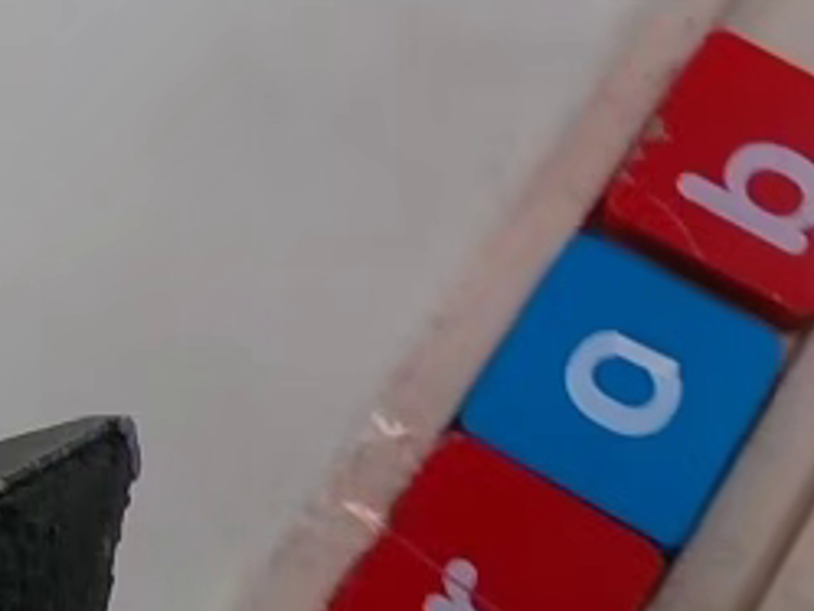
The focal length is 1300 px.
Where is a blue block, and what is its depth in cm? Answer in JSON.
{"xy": [632, 380], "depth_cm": 15.8}
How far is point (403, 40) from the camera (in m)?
0.18
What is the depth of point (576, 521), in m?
0.15
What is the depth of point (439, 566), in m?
0.15
